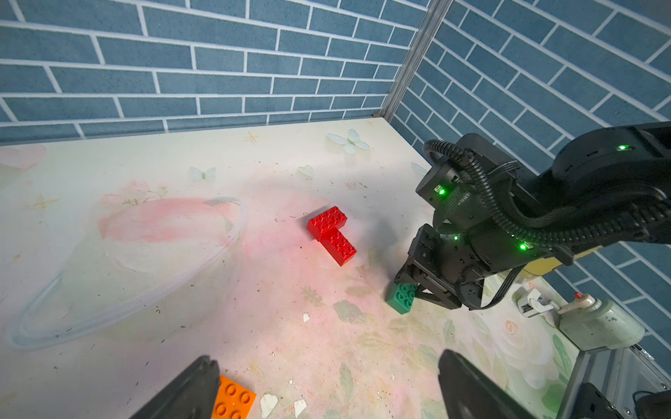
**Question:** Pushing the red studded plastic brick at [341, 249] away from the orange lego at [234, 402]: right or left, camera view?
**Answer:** right

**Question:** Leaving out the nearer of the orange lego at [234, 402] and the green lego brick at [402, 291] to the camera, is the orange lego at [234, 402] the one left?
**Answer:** no

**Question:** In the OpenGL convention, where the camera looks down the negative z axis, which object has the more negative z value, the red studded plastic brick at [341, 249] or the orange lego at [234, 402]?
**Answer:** the red studded plastic brick

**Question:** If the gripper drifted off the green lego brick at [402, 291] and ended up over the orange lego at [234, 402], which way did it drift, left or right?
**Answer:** left

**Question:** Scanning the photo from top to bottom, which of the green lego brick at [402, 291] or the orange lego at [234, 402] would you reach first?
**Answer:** the green lego brick

